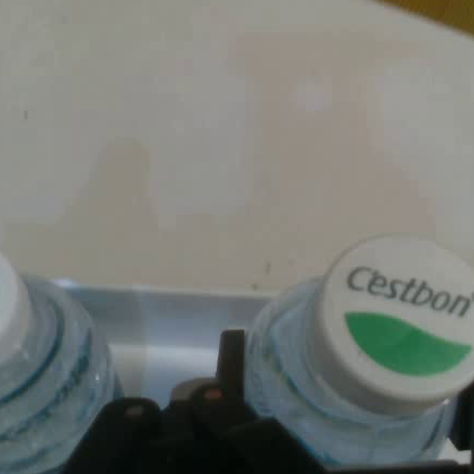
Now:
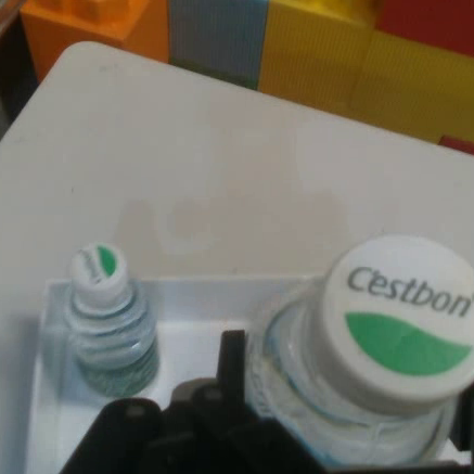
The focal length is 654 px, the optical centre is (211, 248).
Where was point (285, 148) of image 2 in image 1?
[359, 78]
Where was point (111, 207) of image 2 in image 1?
[82, 152]
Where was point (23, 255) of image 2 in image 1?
out of view
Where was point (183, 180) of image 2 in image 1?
[199, 118]
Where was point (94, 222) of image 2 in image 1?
[54, 174]
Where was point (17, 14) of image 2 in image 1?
out of view
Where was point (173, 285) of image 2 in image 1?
[159, 298]
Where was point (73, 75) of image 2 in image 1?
out of view
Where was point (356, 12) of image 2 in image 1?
out of view
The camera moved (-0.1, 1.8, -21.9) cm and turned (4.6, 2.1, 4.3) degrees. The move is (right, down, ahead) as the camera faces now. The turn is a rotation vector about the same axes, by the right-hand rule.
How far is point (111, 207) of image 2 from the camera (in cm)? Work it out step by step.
Match in image 1: (82, 152)
Lens distortion: small
With the camera's turn undone = (82, 152) rotated by (-4.6, -2.1, -4.3) degrees = (53, 215)
Parallax in x = 53 − 111 = -58 px
Pixels from centre = 53 − 211 = -158 px
Depth = (focal length × move right − pixels from centre × move ahead) ÷ parallax = (654 × (-0.1) − (-158) × (-21.9)) ÷ (-58) = (-65.4 − 3460.2) ÷ (-58) = -3525.6 ÷ (-58) = 60.8 cm
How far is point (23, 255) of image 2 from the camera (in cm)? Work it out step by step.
Match in image 1: out of view, so can't triangulate
Depth by eye ≈ 58.4 cm
